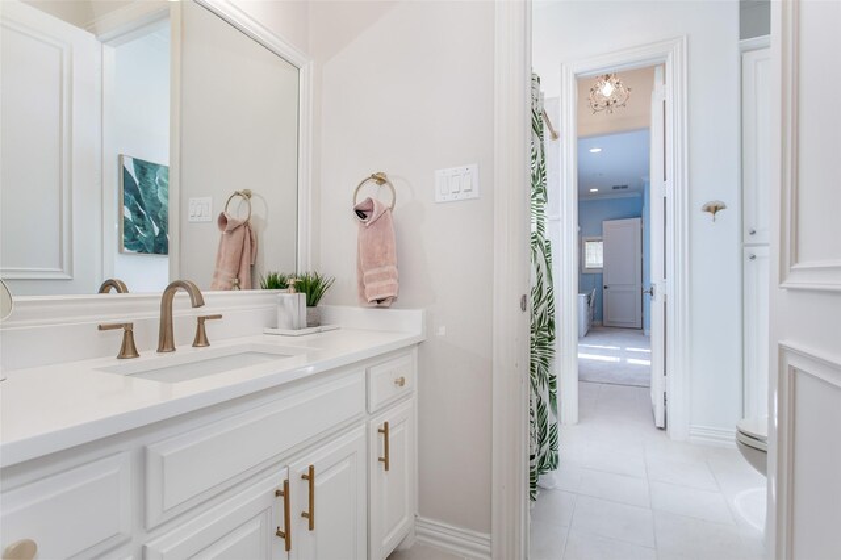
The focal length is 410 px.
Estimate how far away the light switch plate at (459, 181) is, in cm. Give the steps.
Endpoints: (434, 183), (478, 184)
Real size ≈ 16.3 cm
Apparent size = √((478 - 434)² + (184 - 183)²) = 44 px
Depth = focal length · real size / apparent size = 410 · 16.3 / 44 = 151.9 cm
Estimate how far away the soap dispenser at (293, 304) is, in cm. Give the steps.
Endpoints: (292, 278), (291, 330)
Real size ≈ 19.5 cm
Apparent size = √((292 - 291)² + (330 - 278)²) = 52 px
Depth = focal length · real size / apparent size = 410 · 19.5 / 52 = 153.8 cm
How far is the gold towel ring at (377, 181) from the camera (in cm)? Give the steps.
Endpoints: (352, 193), (396, 193)
Real size ≈ 17.5 cm
Apparent size = 396 - 352 = 44 px
Depth = focal length · real size / apparent size = 410 · 17.5 / 44 = 163.1 cm
